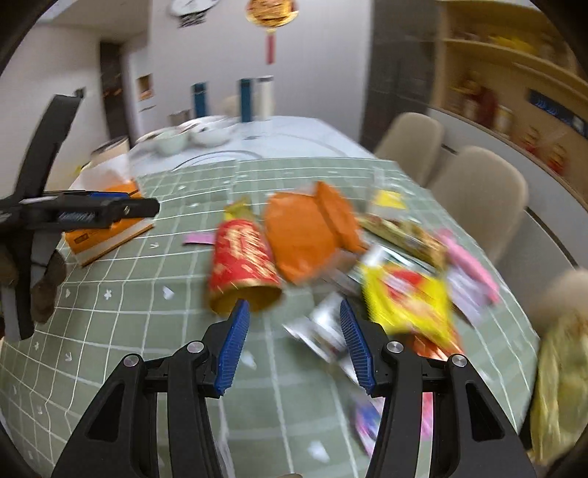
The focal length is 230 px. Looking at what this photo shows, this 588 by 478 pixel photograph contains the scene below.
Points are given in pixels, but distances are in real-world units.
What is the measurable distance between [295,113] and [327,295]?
6.158 feet

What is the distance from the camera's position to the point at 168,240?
30.7 centimetres

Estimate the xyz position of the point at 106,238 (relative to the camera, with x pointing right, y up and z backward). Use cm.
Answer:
(-29.7, 1.3, -26.7)

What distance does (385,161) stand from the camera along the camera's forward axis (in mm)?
579

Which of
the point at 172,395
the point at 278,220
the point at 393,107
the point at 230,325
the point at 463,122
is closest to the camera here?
the point at 172,395

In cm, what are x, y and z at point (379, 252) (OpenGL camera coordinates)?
(9.9, -0.6, -25.2)

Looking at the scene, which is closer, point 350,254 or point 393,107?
point 350,254

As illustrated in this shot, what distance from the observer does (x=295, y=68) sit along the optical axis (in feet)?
4.655

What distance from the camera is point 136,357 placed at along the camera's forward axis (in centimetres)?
6.2

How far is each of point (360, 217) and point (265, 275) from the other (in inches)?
8.53

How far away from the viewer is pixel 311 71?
57.17 inches

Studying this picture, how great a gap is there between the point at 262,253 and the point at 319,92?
6.285 ft

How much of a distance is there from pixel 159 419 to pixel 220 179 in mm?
438

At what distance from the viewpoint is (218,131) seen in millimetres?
603

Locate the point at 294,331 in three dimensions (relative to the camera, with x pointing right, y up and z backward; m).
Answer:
(0.000, -0.075, -0.192)

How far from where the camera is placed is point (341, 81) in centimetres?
153.3

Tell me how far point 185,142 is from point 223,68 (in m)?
1.293

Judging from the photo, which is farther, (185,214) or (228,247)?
(185,214)

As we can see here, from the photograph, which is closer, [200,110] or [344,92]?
[200,110]

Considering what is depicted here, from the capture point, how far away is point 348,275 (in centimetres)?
21.2

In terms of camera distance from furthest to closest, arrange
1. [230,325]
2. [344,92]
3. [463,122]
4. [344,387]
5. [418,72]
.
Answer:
[344,92] > [418,72] > [463,122] > [344,387] > [230,325]

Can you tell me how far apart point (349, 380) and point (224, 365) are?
0.495 ft

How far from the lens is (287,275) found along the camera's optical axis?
0.842ft
